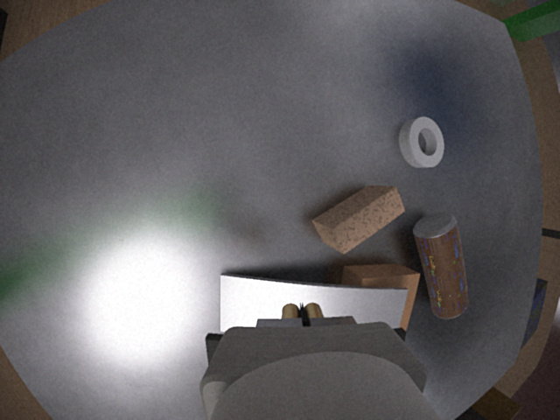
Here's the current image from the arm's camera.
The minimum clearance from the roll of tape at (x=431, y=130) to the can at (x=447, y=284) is 54 millimeters.
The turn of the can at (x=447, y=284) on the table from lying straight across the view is 63 deg.
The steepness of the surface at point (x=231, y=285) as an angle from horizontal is 18 deg.
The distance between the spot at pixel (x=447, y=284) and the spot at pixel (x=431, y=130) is 178 millimeters.
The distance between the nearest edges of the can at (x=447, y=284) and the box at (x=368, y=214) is 50 millimeters.
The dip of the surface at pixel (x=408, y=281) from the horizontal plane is 0 deg.
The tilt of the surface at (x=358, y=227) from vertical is 90 deg.
